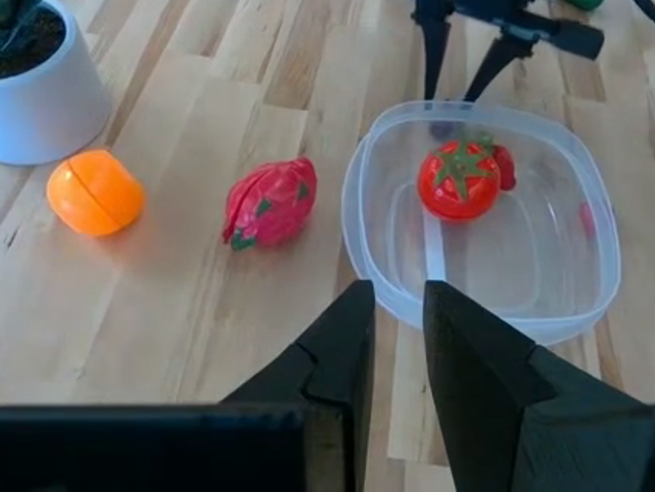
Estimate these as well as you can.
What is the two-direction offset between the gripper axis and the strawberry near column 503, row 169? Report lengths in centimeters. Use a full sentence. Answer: The in-plane displacement from the gripper axis to the strawberry near column 503, row 169 amounts to 8.9 cm right and 3.0 cm down.
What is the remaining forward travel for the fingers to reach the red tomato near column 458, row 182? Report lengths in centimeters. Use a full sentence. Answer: The red tomato near column 458, row 182 lies ahead of the gripper tips, along the gripper axis, by 22.9 cm.
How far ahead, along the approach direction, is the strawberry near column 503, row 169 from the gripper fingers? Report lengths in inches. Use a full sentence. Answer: Counting only the direction the gripper points, the strawberry near column 503, row 169 is ahead of the jaw tips by 9.7 in.
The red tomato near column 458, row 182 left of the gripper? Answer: No.
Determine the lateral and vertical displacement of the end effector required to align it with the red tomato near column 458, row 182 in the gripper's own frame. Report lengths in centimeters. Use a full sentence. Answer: In gripper coordinates, pointing the fingers straight at the red tomato near column 458, row 182 calls for a shift of 5.4 cm right and 3.4 cm down.
